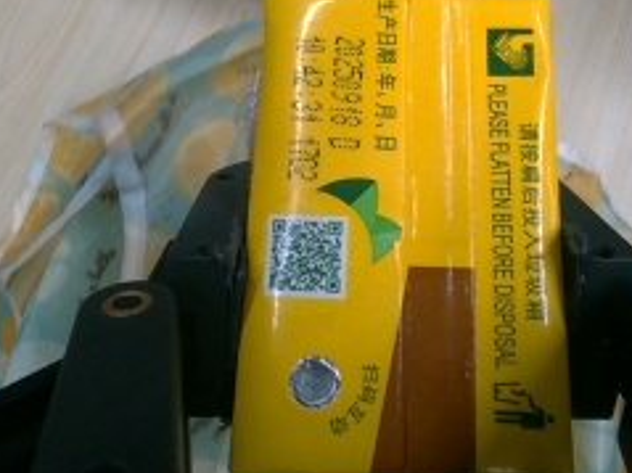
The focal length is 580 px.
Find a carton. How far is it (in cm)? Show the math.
Pixel: (403, 236)
Edges: (249, 231), (558, 239)
Span in pixels = sqrt((558 - 249)^2 + (239 - 231)^2) = 309 px
Real span ≈ 4.2 cm
Depth = focal length * real span / span in pixels = 580 * 4.2 / 309 = 7.9 cm
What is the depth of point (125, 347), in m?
0.06
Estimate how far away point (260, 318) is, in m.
0.07
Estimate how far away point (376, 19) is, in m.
0.09
